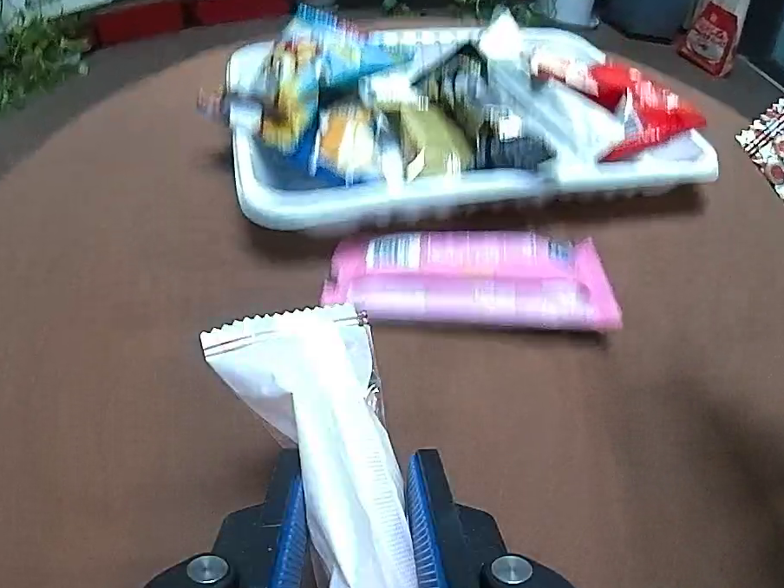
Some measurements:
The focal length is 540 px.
Would moving the white snack packet located at column 338, row 460 rightward in the camera view bring it horizontally closer to the pink packet located at column 474, row 284?
=> Yes
Would pulling the white snack packet located at column 338, row 460 toward the pink packet located at column 474, row 284 mean dragging it to the left in the image?
=> No
If the white snack packet located at column 338, row 460 and the pink packet located at column 474, row 284 were lined up directly in front of the lens without changing how far each is from it, which would be at least partly hidden, the pink packet located at column 474, row 284 or the white snack packet located at column 338, row 460?
=> The pink packet
Using a depth slice that isolates whichever of the pink packet located at column 474, row 284 and the white snack packet located at column 338, row 460 is nearer, would the slice contain the white snack packet located at column 338, row 460?
=> Yes
In a NumPy image array indexed as img[row, col] with row 0 at the top, is the row index of the pink packet located at column 474, row 284 larger than that of the white snack packet located at column 338, row 460?
=> No
